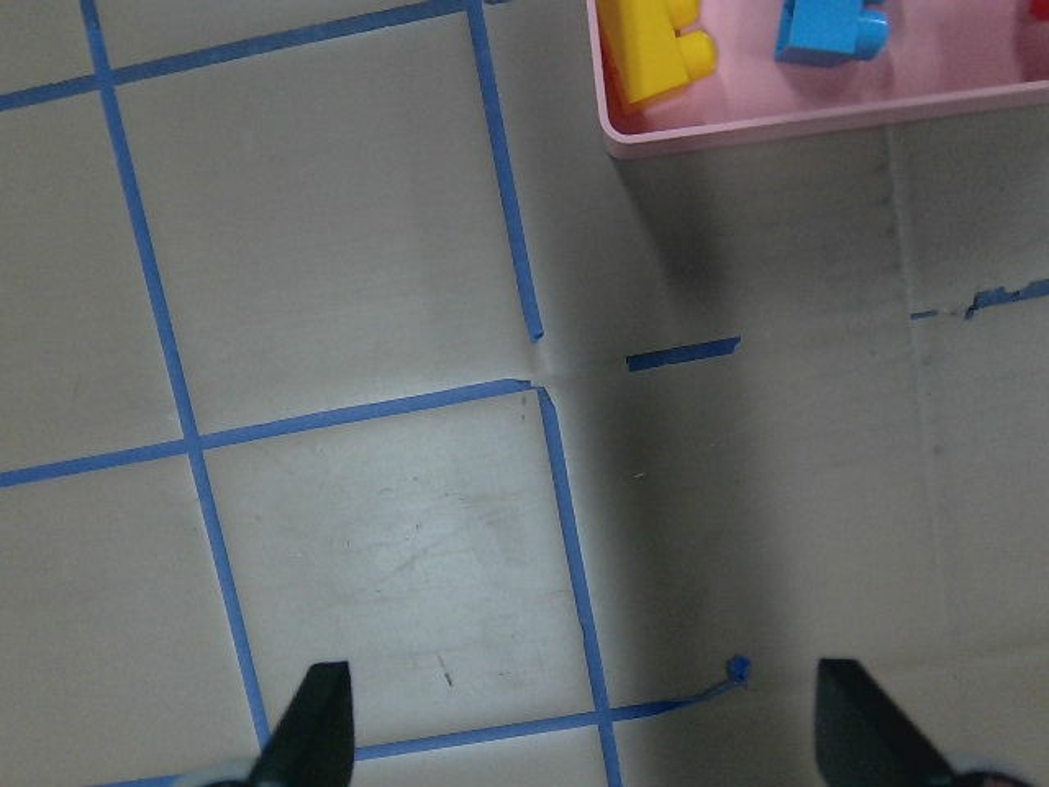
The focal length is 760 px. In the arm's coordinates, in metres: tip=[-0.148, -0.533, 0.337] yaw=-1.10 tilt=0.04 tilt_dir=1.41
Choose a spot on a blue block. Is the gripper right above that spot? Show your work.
Blue block: at (821, 31)
Spot straight below the gripper: (567, 436)
Offset right in the image: about 0.148 m
Offset up in the image: about 0.233 m
Image right, in the arm's axes = (cos(yaw), sin(yaw)) = (cos(-1.10), sin(-1.10)) = (0.454, -0.891)
Image up, in the arm's axes = (-sin(yaw), cos(yaw)) = (0.891, 0.454)
Move = offset right * image right + offset up * image up = 0.148 * (0.454, -0.891) + 0.233 * (0.891, 0.454) = (0.275, -0.026) m
Goal = tip + move = (-0.148, -0.533) + (0.275, -0.026) = (0.127, -0.559) m
Length of the move = sqrt(0.275^2 + (-0.026)^2) = 0.276 m
Lined up (within 0.02 m)? 0.276 >= 0.02, so no
